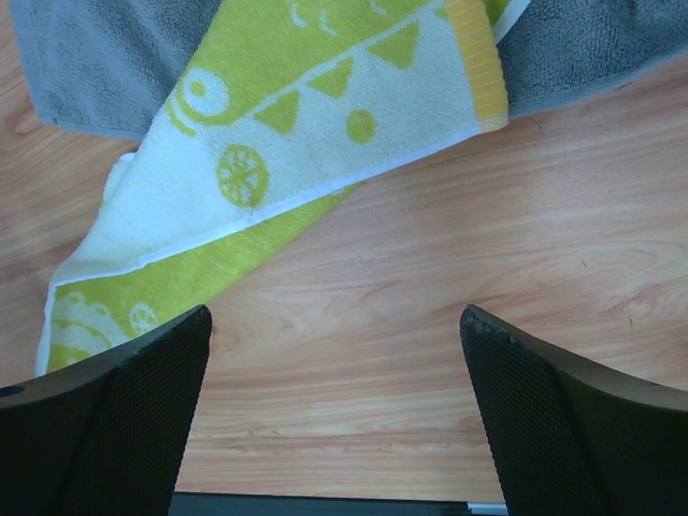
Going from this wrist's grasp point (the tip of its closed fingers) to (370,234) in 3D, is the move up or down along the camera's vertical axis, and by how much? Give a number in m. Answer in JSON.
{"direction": "up", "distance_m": 0.033}

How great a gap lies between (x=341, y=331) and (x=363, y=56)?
0.168 metres

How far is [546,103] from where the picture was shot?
175mm

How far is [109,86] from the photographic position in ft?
0.810

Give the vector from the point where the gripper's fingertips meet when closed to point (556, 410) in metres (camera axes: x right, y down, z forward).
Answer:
(0.045, 0.011, -0.065)

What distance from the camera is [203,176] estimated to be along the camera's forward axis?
23.0 cm

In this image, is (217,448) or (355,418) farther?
(217,448)

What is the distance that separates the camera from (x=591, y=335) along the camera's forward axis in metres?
0.228

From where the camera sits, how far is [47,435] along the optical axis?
0.065 meters

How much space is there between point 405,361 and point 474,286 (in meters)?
0.071

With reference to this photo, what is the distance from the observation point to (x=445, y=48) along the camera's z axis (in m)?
0.167

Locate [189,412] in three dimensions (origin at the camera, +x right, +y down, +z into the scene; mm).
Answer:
(-46, 48, 126)

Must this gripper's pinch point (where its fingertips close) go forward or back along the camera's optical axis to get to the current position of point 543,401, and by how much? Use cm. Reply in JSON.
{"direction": "back", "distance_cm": 6.0}

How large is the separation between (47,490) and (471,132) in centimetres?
17.8

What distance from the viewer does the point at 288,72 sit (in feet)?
0.632

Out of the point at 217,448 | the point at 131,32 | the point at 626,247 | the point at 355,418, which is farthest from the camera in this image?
the point at 217,448

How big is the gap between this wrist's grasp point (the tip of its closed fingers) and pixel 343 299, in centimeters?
11.7

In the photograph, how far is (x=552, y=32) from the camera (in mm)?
173

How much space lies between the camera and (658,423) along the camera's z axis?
0.057 metres

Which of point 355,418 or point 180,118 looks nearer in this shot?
point 180,118

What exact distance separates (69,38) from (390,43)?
198mm

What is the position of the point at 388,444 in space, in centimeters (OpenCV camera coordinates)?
(3.6, 13.9, 30.7)

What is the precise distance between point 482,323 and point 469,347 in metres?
0.016

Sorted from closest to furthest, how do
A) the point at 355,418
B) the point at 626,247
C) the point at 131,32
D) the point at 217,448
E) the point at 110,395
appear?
the point at 110,395, the point at 626,247, the point at 131,32, the point at 355,418, the point at 217,448

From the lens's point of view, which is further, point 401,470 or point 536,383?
point 401,470

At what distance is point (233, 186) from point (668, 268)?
22.5cm

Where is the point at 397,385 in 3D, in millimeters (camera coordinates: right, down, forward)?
(39, 88, 282)
